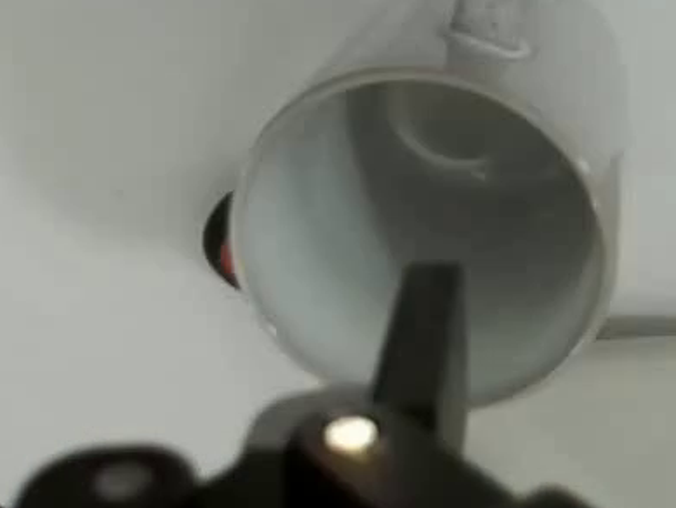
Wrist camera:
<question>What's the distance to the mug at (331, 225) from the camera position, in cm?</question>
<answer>34.3 centimeters.</answer>
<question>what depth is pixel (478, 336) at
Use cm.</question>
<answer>33.3 centimeters.</answer>
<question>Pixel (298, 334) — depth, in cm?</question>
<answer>32.0 centimeters.</answer>
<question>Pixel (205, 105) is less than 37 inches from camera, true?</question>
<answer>Yes.</answer>
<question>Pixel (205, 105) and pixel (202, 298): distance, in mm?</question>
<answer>73 millimeters.</answer>
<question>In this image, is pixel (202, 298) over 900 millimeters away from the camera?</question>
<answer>No.</answer>
